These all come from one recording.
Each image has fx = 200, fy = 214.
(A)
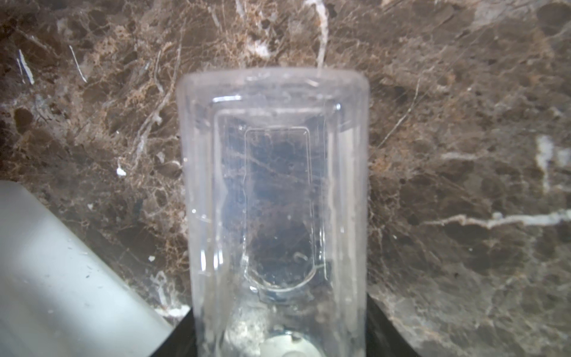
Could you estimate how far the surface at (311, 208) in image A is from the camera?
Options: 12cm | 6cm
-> 12cm
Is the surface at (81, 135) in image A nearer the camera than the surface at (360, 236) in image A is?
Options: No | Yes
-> No
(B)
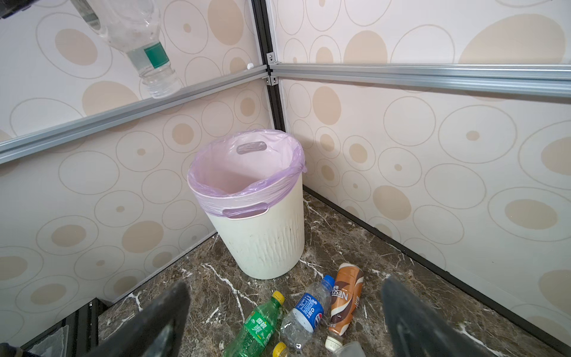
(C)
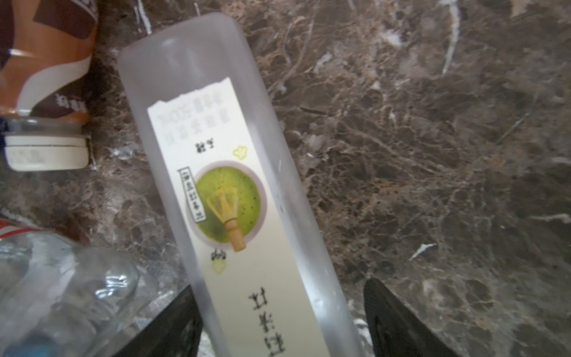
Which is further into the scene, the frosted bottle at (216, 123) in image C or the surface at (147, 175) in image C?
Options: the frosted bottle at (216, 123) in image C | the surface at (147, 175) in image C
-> the surface at (147, 175) in image C
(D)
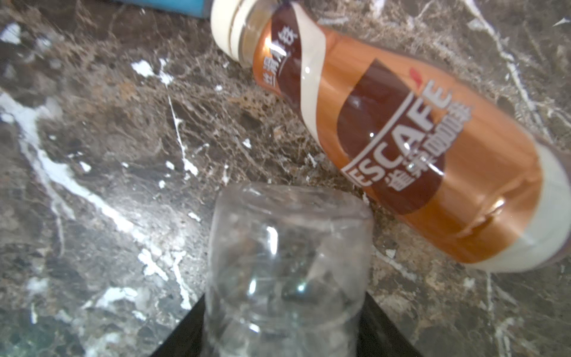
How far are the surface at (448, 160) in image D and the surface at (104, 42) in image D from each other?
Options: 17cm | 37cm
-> 17cm
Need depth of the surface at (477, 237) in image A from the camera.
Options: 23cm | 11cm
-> 11cm
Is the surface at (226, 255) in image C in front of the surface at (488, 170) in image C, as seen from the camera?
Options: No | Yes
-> Yes
